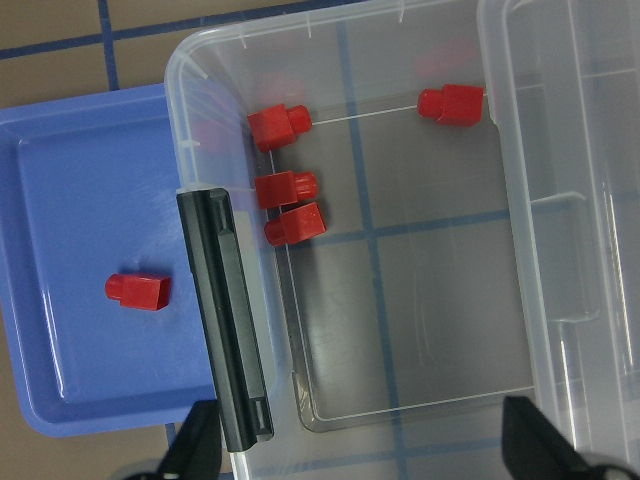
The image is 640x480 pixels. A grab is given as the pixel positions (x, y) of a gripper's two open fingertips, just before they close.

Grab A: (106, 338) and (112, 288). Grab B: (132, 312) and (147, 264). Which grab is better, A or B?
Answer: B

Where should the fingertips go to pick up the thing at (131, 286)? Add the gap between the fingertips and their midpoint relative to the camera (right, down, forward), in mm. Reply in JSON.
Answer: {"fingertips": [[137, 314], [141, 263]], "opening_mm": 54, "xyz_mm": [-193, 52, 482]}

